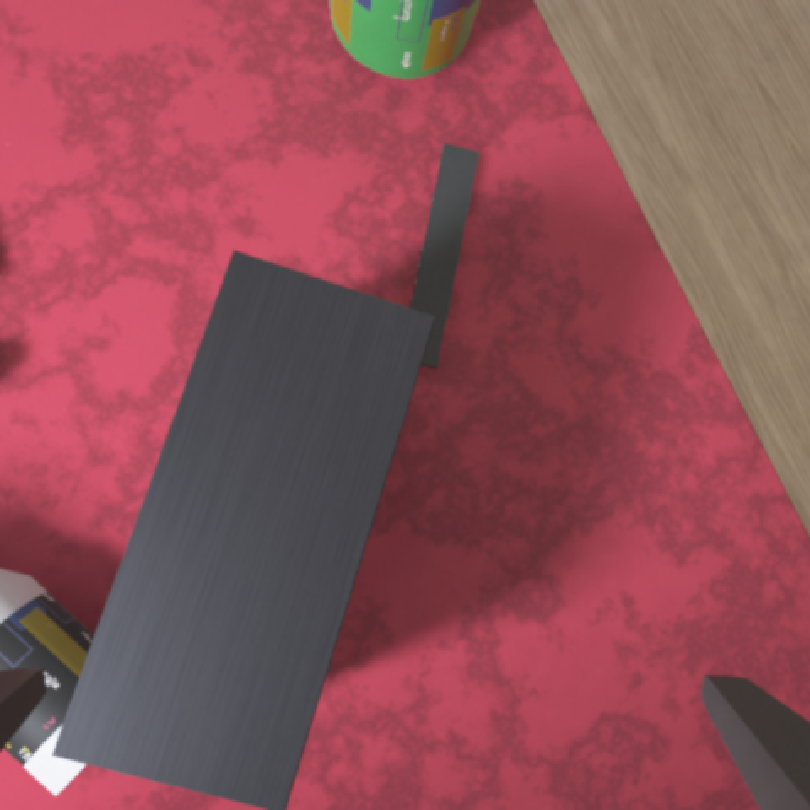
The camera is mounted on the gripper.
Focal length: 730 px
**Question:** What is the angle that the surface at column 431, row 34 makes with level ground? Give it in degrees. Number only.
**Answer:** 90

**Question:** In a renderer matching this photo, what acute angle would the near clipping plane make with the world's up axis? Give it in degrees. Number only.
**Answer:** 80

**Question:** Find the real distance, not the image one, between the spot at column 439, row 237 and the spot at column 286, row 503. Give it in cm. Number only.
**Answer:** 17.4

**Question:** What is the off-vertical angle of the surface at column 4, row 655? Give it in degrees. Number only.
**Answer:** 73

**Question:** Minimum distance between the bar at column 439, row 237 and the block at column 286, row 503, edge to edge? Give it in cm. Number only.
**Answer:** 0.9

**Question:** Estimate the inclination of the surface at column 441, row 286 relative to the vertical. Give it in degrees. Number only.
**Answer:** 90

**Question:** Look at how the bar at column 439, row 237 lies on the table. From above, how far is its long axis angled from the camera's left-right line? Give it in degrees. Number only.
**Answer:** 79

